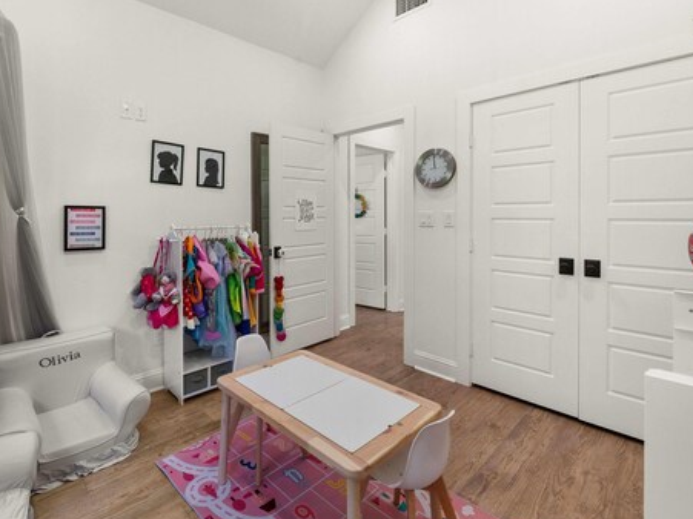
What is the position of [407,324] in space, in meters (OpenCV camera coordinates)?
(0.51, 0.58, 3.43)

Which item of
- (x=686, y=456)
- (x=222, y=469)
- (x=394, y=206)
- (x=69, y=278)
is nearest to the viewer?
(x=686, y=456)

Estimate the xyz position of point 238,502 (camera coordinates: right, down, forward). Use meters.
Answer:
(-0.53, 1.16, 1.73)

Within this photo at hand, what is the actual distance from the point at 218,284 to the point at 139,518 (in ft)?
5.02

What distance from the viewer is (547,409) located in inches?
111

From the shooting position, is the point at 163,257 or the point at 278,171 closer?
the point at 163,257

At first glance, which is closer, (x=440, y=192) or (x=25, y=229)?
(x=25, y=229)

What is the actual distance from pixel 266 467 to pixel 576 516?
1476 millimetres

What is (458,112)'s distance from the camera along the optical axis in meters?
3.00

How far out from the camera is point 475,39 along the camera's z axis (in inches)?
115

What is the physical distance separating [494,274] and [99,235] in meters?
2.94

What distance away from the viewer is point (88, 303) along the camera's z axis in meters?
2.41

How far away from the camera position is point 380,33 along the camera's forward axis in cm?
345

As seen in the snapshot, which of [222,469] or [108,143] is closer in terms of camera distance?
[222,469]

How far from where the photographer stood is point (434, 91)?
314 cm

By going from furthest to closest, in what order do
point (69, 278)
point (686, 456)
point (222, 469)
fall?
point (69, 278)
point (222, 469)
point (686, 456)

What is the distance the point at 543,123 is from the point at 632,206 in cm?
75

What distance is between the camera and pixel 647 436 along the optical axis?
1.29 meters

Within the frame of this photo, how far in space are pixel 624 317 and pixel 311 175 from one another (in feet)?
8.65

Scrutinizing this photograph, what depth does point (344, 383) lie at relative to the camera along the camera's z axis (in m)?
1.71

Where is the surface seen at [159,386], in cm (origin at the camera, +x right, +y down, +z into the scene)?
(-152, 102, 280)

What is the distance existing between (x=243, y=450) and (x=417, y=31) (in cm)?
347

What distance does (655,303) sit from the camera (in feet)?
7.99
